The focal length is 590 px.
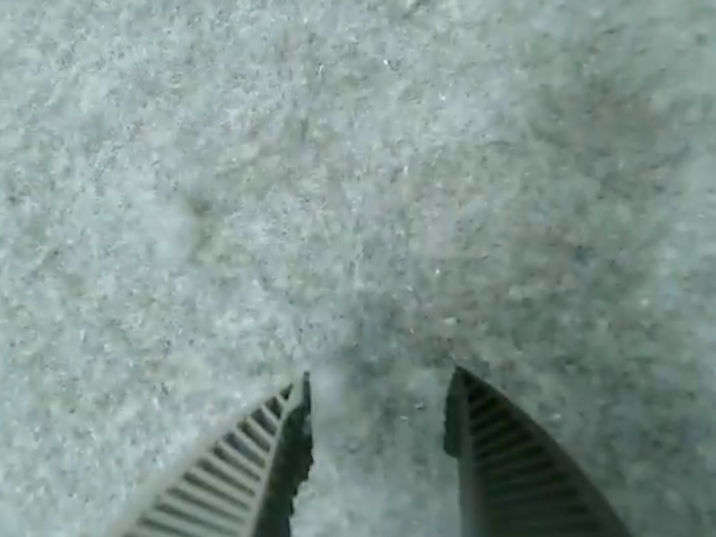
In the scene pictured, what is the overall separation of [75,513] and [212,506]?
110mm

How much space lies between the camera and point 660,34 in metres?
0.15

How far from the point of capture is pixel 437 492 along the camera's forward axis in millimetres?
143

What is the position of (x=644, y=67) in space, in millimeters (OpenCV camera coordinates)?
(71, -50, 149)

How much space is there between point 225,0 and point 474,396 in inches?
5.99

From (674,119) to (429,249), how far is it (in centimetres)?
6.6

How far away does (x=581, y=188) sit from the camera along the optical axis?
0.484 ft

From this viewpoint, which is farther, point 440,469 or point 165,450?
point 165,450

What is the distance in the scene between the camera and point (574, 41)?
0.16m

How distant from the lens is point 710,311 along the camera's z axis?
13.3cm

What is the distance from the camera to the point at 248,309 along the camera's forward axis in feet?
0.56

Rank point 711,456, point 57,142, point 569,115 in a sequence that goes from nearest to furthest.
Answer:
1. point 711,456
2. point 569,115
3. point 57,142

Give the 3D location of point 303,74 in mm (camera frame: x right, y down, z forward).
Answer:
(-16, -58, 181)

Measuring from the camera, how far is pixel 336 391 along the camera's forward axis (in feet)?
0.51

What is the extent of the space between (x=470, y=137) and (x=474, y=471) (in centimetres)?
9.4

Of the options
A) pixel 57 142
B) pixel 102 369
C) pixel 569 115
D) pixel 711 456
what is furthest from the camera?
pixel 57 142

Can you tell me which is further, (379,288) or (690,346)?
(379,288)

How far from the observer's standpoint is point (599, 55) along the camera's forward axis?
0.503ft

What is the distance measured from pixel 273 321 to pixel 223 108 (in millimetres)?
71

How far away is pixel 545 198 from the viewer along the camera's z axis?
0.15m

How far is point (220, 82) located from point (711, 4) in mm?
137

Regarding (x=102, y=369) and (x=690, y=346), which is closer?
(x=690, y=346)

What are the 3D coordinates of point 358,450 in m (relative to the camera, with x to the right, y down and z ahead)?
(0.000, 0.047, 0.151)
